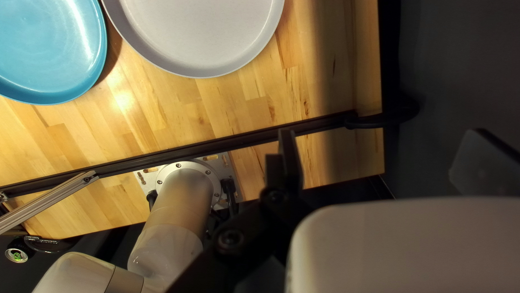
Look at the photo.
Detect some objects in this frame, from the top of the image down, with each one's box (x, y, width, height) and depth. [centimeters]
- blue plate: [0, 0, 107, 105], 44.0 cm
- light gray plate: [103, 0, 181, 78], 43.3 cm
- black metal rail: [0, 110, 355, 88], 49.9 cm

